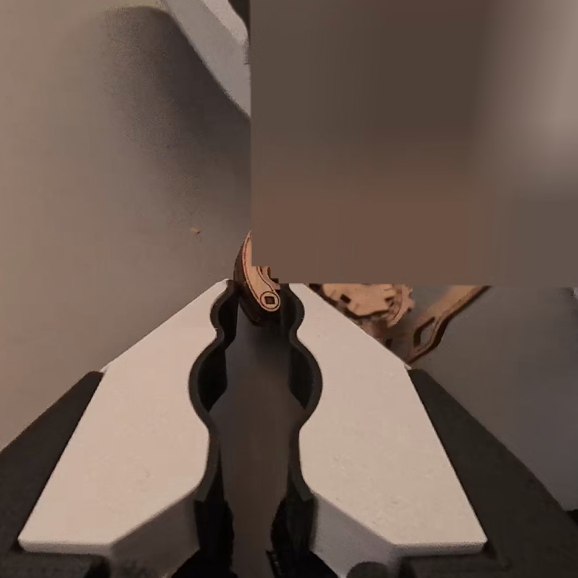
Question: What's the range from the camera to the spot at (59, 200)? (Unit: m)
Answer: 0.161 metres

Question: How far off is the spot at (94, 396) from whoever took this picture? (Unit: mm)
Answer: 86 millimetres

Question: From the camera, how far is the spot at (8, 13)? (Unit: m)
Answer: 0.187 metres

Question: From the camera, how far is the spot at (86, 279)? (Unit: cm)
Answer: 15.3 centimetres

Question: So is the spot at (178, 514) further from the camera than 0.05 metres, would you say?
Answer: Yes

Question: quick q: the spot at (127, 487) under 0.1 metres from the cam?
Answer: Yes

